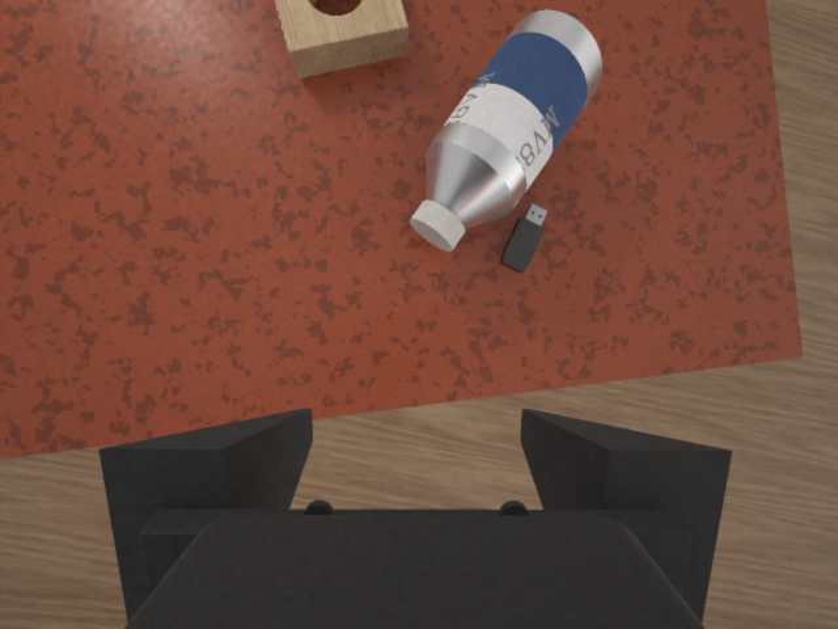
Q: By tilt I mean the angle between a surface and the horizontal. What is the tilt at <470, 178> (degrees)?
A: 35 degrees
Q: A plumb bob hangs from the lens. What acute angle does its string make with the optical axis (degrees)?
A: 4 degrees
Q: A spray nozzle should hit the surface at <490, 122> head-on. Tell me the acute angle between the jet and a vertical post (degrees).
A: 14 degrees
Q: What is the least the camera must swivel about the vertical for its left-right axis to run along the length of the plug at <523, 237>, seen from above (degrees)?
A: 65 degrees
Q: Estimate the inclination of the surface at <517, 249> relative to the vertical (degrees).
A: 90 degrees
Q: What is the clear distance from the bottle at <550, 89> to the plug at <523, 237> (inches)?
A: 0.6 inches
